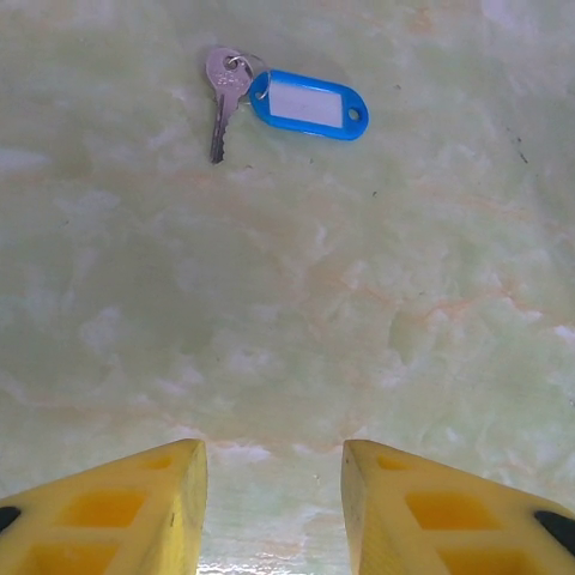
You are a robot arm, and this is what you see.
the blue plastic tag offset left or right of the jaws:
0.6 cm right
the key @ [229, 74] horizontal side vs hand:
left
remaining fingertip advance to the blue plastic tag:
11.6 cm
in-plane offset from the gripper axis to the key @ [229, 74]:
1.7 cm left, then 5.7 cm up
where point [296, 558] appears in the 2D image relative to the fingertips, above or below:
below
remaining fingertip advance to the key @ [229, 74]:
11.6 cm
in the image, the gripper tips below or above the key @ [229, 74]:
below
